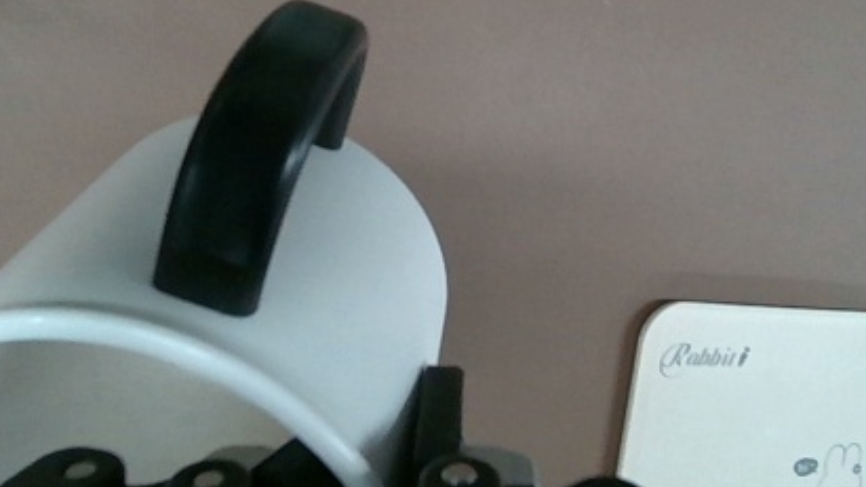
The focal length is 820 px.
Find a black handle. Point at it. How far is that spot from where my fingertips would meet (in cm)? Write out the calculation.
Where the fingertips would meet: at (404, 442), depth: about 16.4 cm
Black handle: at (283, 98), depth: about 11.4 cm
Forward = object depth - fingertip depth = 11.4 - 16.4 = -5.0 cm
Right of the fingertips: about -1.4 cm
Down from the fingertips: about -6.7 cm
Straight-line distance = sqrt(forward^2 + right^2 + down^2) = sqrt((-5.0)^2 + (-1.4)^2 + (-6.7)^2) = 8.5 cm
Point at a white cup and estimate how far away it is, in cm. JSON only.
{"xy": [357, 270], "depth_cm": 14.4}
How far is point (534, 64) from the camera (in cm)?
57.1
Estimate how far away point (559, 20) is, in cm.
57.7
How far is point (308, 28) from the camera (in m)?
0.125
